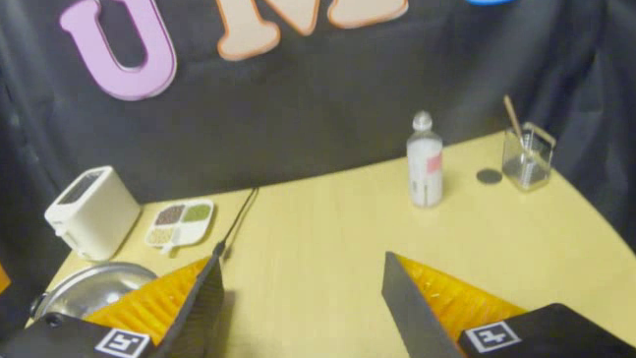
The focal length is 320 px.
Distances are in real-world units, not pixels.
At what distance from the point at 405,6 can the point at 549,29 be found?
1.176ft

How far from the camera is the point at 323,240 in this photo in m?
0.568

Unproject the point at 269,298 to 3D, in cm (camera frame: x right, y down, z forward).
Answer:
(-7.3, 22.1, 47.4)

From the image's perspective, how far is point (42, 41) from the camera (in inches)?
18.42

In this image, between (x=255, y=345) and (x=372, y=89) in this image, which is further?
(x=372, y=89)

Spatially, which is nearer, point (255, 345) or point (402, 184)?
point (255, 345)

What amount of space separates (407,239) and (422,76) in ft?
1.163

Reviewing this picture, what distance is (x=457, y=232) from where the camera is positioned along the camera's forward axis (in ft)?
1.618

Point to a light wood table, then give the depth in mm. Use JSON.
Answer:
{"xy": [318, 243], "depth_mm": 564}

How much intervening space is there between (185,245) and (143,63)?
17.35 inches

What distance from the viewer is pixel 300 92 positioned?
59.4cm

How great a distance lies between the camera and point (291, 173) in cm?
73.3

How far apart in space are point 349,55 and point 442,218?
0.379 meters

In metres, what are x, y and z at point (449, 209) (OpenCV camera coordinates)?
(0.241, 0.071, 0.547)

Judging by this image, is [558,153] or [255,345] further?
[558,153]

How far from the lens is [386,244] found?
1.706ft

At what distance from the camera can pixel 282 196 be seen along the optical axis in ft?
2.365

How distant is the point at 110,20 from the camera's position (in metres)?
0.457
